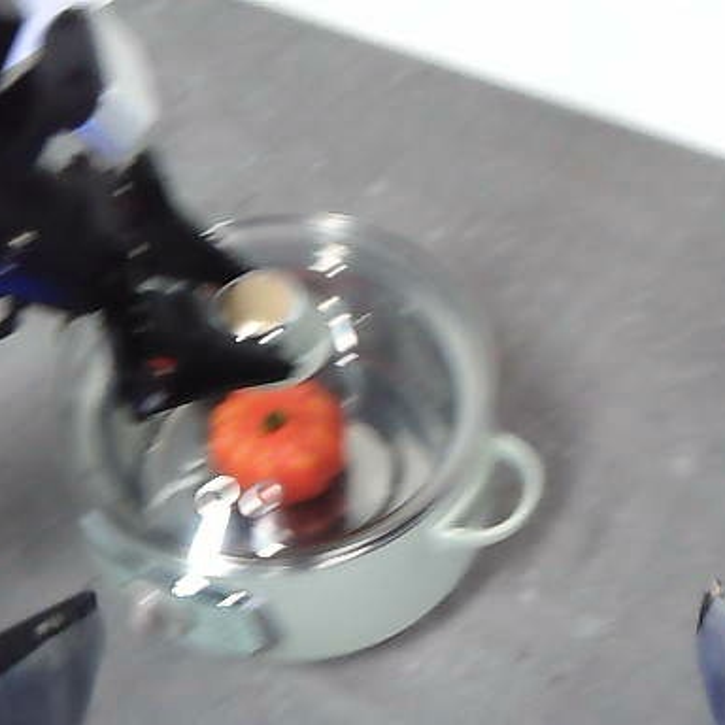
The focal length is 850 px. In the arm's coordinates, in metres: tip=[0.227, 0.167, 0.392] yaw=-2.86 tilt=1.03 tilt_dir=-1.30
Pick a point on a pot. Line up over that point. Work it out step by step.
Pot: at (223, 571)
Going straight down, the gripper lands: below the image
Offset right in the image ≈ -0.082 m
Offset up in the image ≈ 0.142 m
Image right, in the arm's axes = (cos(yaw), sin(yaw)) = (cos(-2.86), sin(-2.86)) = (-0.961, -0.278)
Image up, in the arm's axes = (-sin(yaw), cos(yaw)) = (0.278, -0.961)
Move = offset right × image right + offset up × image up = -0.082 × (-0.961, -0.278) + 0.142 × (0.278, -0.961) = (0.118, -0.114) m
New position = tip + move = (0.227, 0.167) + (0.118, -0.114) = (0.345, 0.053) m
Distance to move = √(0.118² + (-0.114)²) = 0.164 m
Lined up to begin with (within 0.02 m)? 0.164 ≥ 0.02, so no
